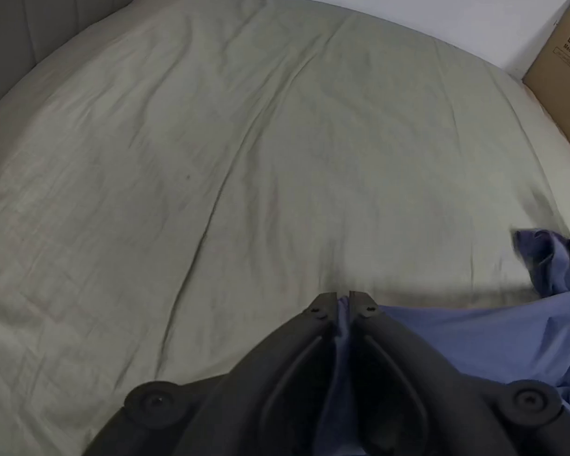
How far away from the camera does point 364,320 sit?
86mm

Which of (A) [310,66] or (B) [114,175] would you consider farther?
(A) [310,66]

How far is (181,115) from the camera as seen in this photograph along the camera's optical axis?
0.282 meters

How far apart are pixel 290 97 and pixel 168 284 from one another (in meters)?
0.264

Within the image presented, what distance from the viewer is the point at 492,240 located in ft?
0.788

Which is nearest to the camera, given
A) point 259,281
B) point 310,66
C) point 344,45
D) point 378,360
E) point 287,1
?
point 378,360

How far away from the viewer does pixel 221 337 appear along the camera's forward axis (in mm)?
182

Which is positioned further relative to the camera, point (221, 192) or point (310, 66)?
point (310, 66)

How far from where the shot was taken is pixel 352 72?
1.233 feet

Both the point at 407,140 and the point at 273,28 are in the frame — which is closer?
the point at 407,140

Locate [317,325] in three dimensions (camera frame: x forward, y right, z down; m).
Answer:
(0.089, 0.010, 0.034)

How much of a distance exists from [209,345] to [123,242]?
0.111 meters

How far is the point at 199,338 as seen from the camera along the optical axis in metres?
0.180

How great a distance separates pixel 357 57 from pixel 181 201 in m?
0.410

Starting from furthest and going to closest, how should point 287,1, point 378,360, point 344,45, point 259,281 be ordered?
point 287,1 > point 344,45 > point 259,281 > point 378,360

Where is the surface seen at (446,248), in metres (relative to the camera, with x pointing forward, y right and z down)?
(0.231, 0.159, 0.026)

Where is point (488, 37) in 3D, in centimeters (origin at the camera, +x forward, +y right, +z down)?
(56.0, 69.3, -66.5)

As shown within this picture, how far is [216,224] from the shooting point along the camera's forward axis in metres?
0.224

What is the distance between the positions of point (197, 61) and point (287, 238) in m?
0.321

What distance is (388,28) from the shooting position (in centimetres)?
55.3

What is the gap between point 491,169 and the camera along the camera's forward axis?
302 mm

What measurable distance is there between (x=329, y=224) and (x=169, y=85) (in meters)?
0.285

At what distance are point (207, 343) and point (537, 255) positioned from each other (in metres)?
0.368
